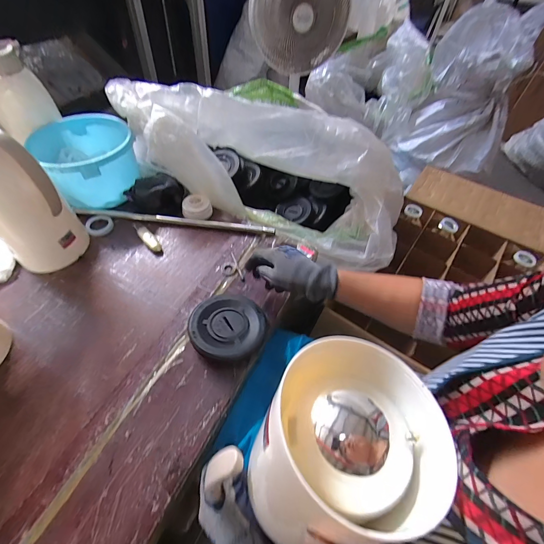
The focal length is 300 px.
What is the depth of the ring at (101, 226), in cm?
65.8
